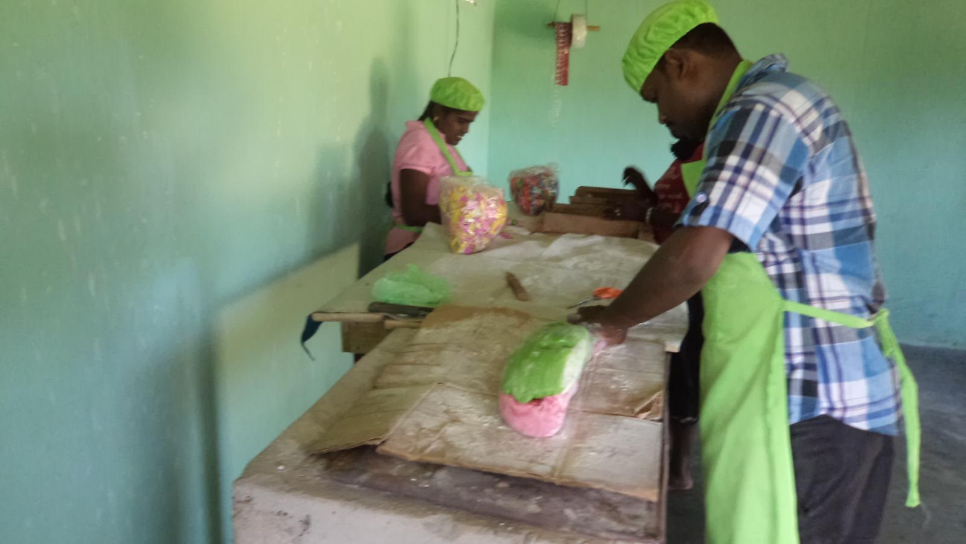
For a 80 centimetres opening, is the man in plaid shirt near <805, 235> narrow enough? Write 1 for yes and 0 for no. 1
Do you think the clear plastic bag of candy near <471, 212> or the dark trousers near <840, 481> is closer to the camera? The dark trousers is the nearer one.
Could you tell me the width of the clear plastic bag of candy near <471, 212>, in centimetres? Something like 22.8 centimetres.
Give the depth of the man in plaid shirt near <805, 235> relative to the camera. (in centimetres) It's 157.5 centimetres away.
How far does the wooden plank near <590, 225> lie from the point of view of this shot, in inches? The wooden plank near <590, 225> sits about 110.0 inches away.
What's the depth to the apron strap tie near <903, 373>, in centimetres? 176.0 centimetres from the camera.
